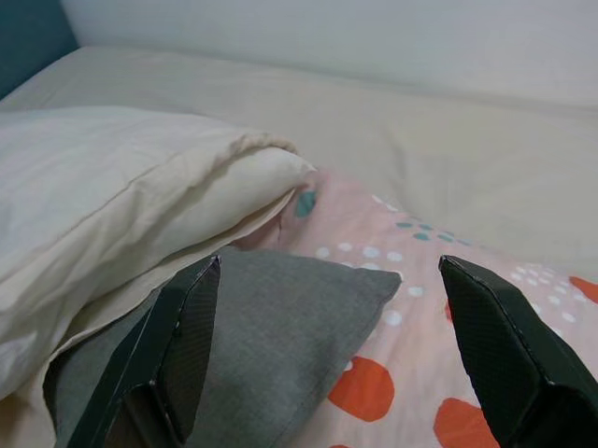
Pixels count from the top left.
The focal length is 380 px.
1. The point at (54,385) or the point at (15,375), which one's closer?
point at (15,375)
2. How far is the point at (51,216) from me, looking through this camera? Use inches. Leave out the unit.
9.9
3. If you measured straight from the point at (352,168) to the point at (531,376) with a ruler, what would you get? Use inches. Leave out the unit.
24.1
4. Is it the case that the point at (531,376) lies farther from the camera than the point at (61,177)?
No.
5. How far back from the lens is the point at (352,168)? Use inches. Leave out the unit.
26.3
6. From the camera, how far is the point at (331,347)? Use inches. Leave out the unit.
10.3
